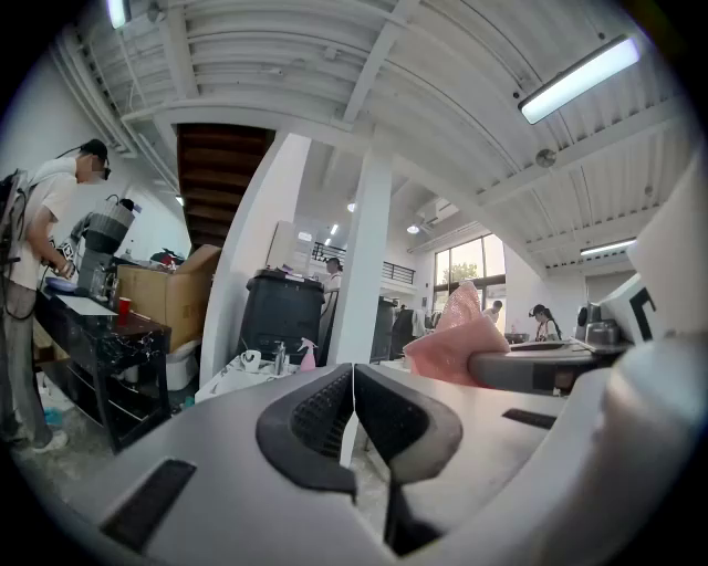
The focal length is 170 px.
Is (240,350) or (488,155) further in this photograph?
(488,155)

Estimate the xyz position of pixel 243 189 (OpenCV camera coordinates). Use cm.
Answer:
(-134.4, -116.2, 171.2)

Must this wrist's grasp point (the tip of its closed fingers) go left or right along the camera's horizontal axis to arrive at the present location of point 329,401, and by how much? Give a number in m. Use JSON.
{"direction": "left", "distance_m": 0.020}

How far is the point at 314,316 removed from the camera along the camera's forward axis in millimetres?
1182

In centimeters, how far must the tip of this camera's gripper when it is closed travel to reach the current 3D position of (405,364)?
124.2

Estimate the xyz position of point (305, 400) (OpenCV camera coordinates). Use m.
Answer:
(-0.020, 0.052, 0.063)

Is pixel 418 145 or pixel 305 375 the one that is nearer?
pixel 305 375

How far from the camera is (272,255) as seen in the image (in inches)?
77.40

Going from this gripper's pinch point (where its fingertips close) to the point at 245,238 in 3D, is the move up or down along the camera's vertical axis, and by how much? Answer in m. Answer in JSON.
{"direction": "up", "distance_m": 0.379}

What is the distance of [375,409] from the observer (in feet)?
0.269

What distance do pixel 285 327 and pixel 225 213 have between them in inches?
77.22

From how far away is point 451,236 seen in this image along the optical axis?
18.482ft

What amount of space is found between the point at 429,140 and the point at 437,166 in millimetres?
319

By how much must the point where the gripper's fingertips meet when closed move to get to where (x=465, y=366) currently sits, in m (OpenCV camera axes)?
(0.100, 0.027, 0.023)

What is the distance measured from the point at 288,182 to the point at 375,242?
169.1 centimetres

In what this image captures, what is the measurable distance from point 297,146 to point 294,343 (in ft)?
7.209

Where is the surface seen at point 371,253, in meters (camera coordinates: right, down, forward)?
(0.120, -0.183, 1.038)

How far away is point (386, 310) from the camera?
4.880 ft

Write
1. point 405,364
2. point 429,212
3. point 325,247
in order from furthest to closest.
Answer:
point 325,247, point 429,212, point 405,364

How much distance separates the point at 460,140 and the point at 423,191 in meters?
3.498

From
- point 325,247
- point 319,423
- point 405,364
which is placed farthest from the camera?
point 325,247

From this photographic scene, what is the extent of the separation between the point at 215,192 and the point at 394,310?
262.2cm

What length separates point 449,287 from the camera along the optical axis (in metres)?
6.007

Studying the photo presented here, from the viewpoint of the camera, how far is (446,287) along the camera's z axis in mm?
6099

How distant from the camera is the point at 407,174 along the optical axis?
1.527 m

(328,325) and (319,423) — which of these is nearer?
(319,423)

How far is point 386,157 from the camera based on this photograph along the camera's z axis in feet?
4.012
